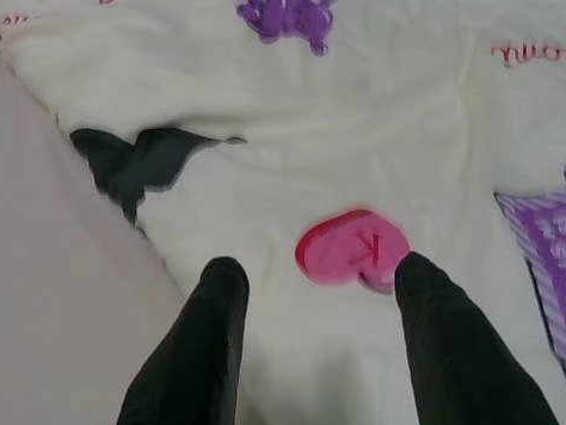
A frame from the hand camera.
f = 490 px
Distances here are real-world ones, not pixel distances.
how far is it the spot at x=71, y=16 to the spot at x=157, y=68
0.138 m

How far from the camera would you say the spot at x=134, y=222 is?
0.365 m

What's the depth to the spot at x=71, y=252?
0.389 m

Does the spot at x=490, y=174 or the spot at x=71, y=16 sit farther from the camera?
the spot at x=71, y=16

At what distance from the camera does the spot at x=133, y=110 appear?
0.390 m

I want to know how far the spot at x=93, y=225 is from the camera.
0.402 m

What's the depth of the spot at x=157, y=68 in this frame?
0.417 m

